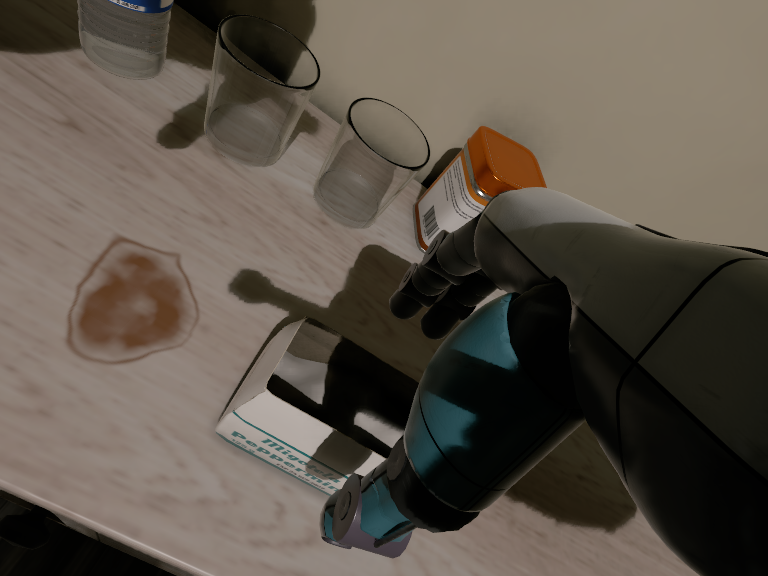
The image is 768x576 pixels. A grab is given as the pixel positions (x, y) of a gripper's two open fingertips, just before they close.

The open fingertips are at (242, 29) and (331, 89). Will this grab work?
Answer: No

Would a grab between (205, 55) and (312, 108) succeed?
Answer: Yes

